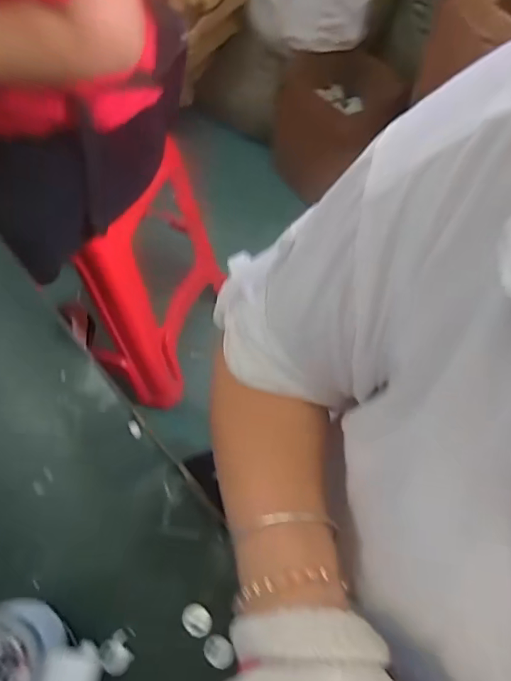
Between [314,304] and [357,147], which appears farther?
[357,147]

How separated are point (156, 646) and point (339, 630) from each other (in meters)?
0.163

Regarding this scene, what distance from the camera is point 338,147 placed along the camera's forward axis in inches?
51.40

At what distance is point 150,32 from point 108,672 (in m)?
0.745

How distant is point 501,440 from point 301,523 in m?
0.123

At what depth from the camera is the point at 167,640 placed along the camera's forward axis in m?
0.311

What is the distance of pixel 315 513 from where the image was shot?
0.846 ft

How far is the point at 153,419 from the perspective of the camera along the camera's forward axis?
1125 mm

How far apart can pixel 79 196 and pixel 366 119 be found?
0.852 meters

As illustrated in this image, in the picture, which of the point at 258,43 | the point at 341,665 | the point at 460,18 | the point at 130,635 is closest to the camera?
the point at 341,665

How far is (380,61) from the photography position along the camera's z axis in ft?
4.346

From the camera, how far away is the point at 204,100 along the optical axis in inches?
61.68

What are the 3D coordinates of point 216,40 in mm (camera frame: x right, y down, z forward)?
(-114, -899, 1525)

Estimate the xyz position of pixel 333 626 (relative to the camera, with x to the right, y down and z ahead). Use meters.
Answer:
(0.036, 0.133, 0.209)

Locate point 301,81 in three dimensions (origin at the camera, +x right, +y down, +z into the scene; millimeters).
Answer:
(130, -699, 1351)

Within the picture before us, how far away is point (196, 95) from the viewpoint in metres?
1.559

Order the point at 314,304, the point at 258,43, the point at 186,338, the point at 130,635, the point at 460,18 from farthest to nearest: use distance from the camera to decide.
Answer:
1. the point at 258,43
2. the point at 186,338
3. the point at 460,18
4. the point at 130,635
5. the point at 314,304

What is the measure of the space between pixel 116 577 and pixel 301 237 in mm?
266

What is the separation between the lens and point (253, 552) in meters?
0.249

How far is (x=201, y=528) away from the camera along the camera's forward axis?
344mm

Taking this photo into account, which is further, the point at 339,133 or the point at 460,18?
the point at 339,133

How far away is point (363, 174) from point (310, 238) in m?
0.044

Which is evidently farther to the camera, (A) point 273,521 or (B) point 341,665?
(A) point 273,521
